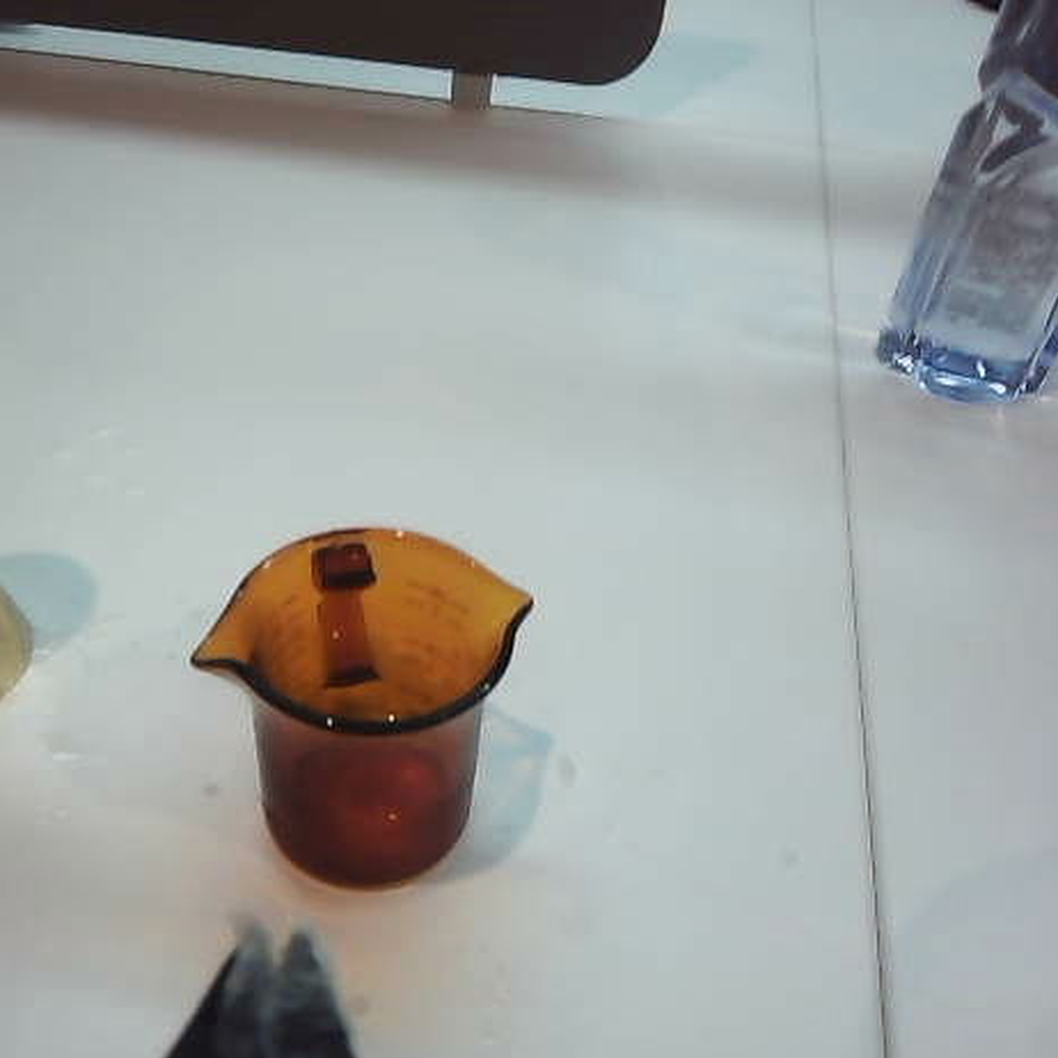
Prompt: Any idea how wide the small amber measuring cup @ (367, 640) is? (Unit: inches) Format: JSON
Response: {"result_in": 2.3}

